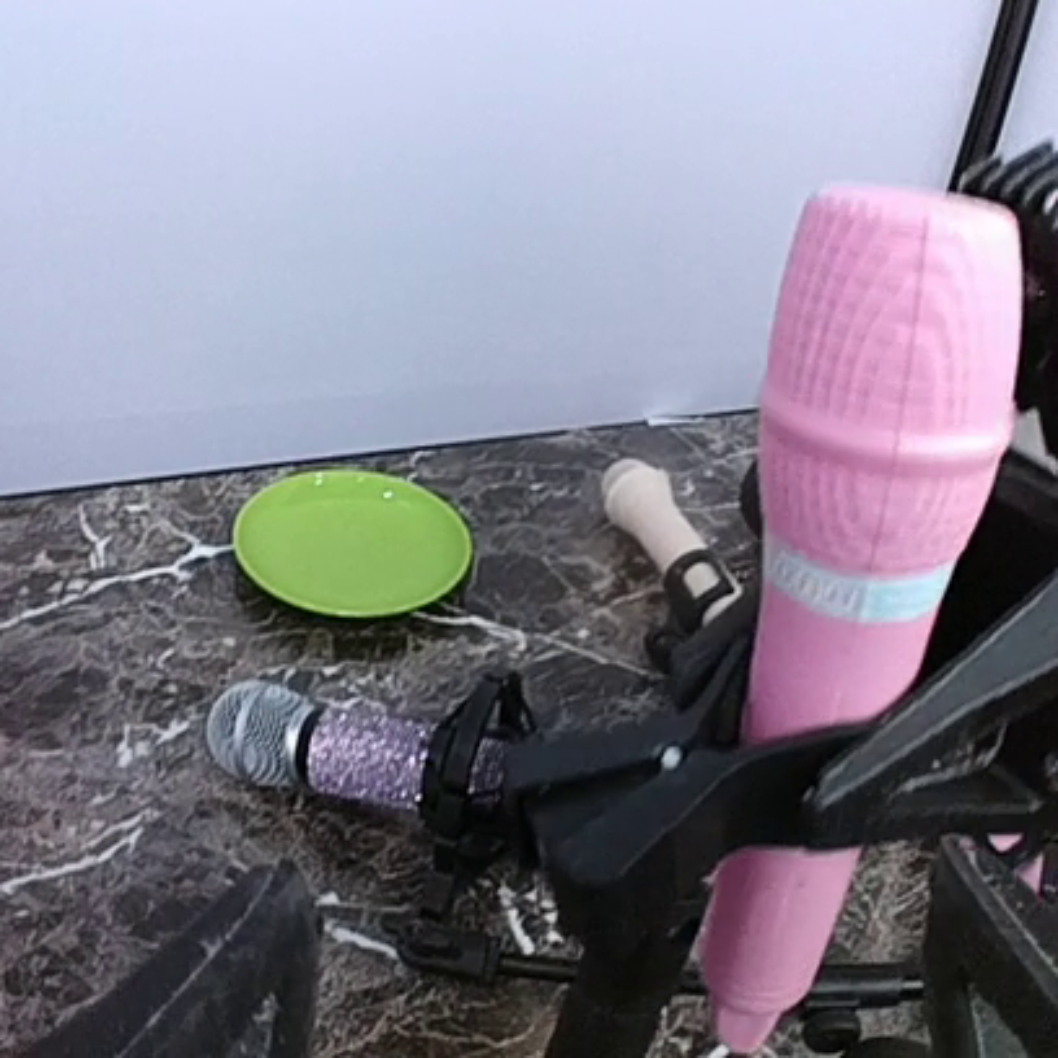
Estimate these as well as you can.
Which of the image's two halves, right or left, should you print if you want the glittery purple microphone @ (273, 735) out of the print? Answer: Right.
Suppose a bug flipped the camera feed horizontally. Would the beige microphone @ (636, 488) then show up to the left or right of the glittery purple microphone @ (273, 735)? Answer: Left.
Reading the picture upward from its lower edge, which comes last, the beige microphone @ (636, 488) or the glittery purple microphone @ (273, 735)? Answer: The beige microphone.
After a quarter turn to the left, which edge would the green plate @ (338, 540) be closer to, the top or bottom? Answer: Bottom.
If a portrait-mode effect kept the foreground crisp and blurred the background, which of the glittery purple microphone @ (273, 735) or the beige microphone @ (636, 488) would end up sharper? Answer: The glittery purple microphone.
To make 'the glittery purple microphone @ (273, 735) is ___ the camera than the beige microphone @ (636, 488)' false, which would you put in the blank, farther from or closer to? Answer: Farther from.
